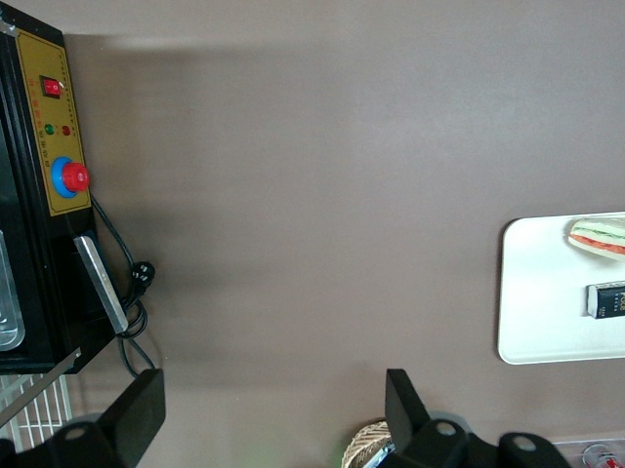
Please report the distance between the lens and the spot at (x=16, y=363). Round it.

By my estimate, the spot at (x=16, y=363) is 19 in from the camera.

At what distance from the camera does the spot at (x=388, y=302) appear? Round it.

The spot at (x=388, y=302) appears at a camera distance of 25 in.

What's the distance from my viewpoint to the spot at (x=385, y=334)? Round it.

The estimated depth of the spot at (x=385, y=334) from the camera is 25 in.

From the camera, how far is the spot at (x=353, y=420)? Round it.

The estimated depth of the spot at (x=353, y=420) from the camera is 27 in.

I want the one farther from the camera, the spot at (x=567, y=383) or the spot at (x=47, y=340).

Depth comparison of the spot at (x=567, y=383) and the spot at (x=47, y=340): the farther is the spot at (x=567, y=383).

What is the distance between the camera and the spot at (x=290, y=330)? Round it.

The estimated depth of the spot at (x=290, y=330) from the camera is 25 in.

